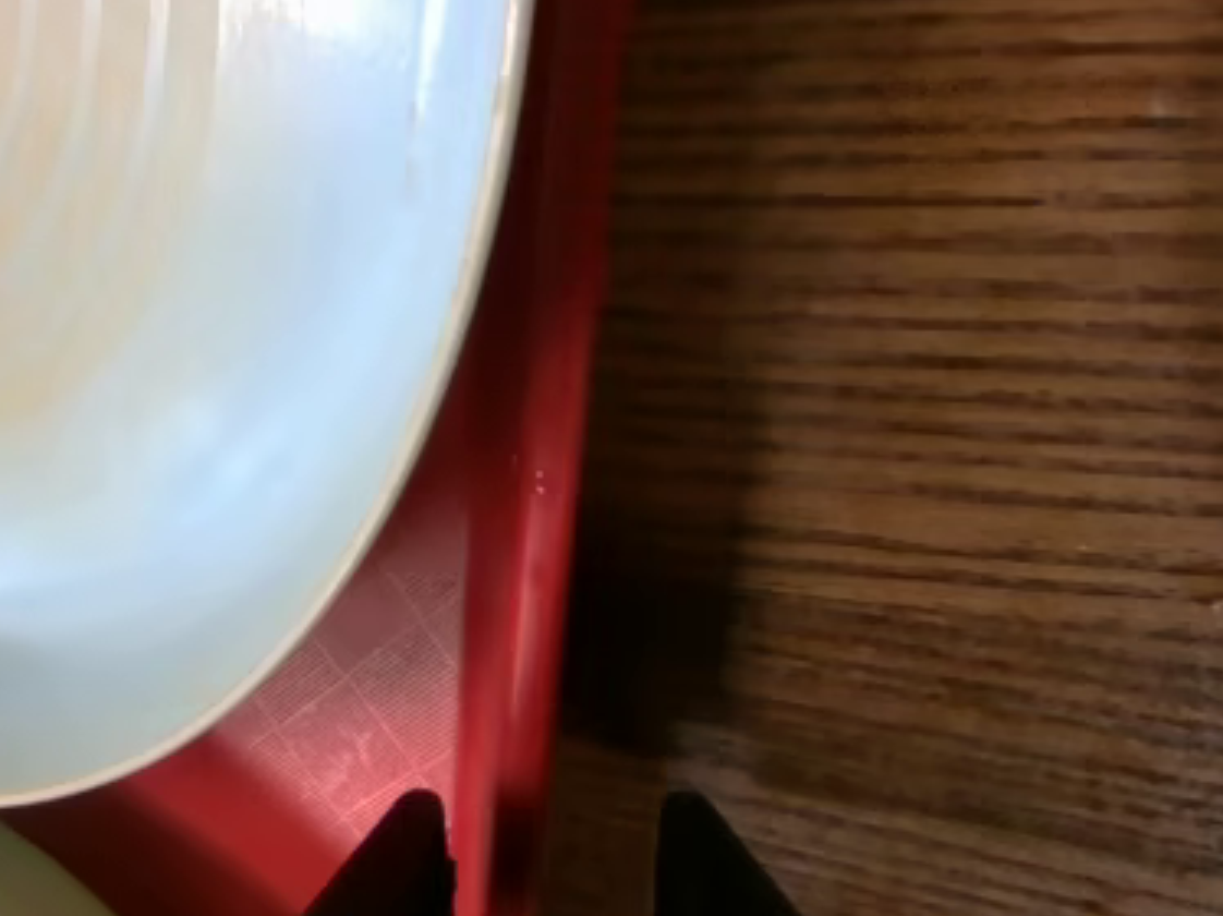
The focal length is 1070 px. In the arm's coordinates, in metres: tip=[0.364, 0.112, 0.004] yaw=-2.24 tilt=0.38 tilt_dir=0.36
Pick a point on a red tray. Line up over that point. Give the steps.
Red tray: at (407, 701)
Spot straight below the gripper: (601, 757)
Gap right in the image ≈ -0.020 m
Gap up in the image ≈ 0.004 m
Image right, in the arm's axes = (cos(yaw), sin(yaw)) = (cos(-2.24), sin(-2.24)) = (-0.620, -0.784)
Image up, in the arm's axes = (-sin(yaw), cos(yaw)) = (0.784, -0.620)
Move = gap right * image right + gap up * image up = -0.020 * (-0.620, -0.784) + 0.004 * (0.784, -0.620) = (0.016, 0.013) m
Target = tip + move = (0.364, 0.112) + (0.016, 0.013) = (0.380, 0.125) m
Distance to move = sqrt(0.016^2 + 0.013^2) = 0.021 m
Lined up to begin with (within 0.02 m)? 0.021 >= 0.02, so no
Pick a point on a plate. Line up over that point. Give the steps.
Plate: at (14, 145)
Spot straight below the gripper: (601, 757)
Gap right in the image ≈ -0.058 m
Gap up in the image ≈ 0.060 m
Image right, in the arm's axes = (cos(yaw), sin(yaw)) = (cos(-2.24), sin(-2.24)) = (-0.620, -0.784)
Image up, in the arm's axes = (-sin(yaw), cos(yaw)) = (0.784, -0.620)
Move = gap right * image right + gap up * image up = -0.058 * (-0.620, -0.784) + 0.060 * (0.784, -0.620) = (0.083, 0.008) m
Target = tip + move = (0.364, 0.112) + (0.083, 0.008) = (0.447, 0.120) m
Distance to move = sqrt(0.083^2 + 0.008^2) = 0.083 m
Lined up to begin with (within 0.02 m)? 0.083 >= 0.02, so no
